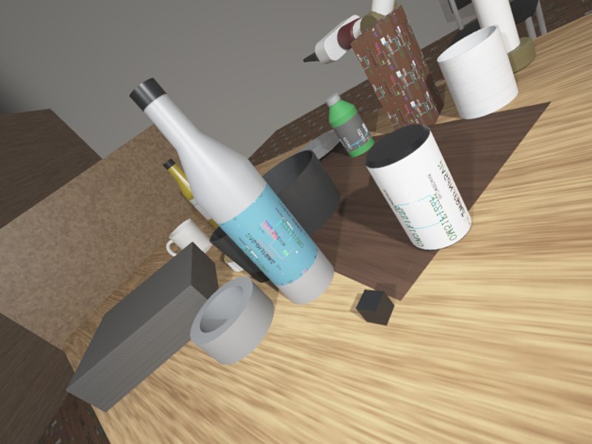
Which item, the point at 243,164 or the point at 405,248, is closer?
the point at 243,164

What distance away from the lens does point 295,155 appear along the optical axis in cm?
59.8

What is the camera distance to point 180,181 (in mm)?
812

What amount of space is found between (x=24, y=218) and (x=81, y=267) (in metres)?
0.225

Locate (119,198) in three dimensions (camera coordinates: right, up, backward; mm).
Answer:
(-676, 89, -1136)

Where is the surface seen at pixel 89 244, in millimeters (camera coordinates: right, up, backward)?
(-733, -80, -1055)

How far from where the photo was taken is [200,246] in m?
0.775

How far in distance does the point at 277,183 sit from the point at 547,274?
1.587 feet

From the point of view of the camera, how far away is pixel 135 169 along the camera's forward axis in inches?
46.78

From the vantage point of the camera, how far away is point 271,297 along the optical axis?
443 millimetres

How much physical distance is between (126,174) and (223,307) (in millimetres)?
958

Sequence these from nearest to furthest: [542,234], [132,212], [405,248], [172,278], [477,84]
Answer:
[542,234], [405,248], [477,84], [172,278], [132,212]

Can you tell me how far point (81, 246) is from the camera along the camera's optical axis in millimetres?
1039

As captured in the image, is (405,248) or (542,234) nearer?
(542,234)

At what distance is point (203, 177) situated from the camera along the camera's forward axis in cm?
30.5

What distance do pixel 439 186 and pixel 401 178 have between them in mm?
39

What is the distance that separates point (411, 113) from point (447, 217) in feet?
1.105

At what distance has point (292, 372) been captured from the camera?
0.313 m

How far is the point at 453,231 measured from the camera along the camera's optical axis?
30.0 centimetres

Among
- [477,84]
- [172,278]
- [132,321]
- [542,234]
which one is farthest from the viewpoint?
[172,278]

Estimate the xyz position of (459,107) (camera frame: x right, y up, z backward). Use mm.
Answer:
(270, 188, -488)

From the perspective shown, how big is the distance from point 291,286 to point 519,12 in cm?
203.7

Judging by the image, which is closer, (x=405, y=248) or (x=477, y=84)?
(x=405, y=248)
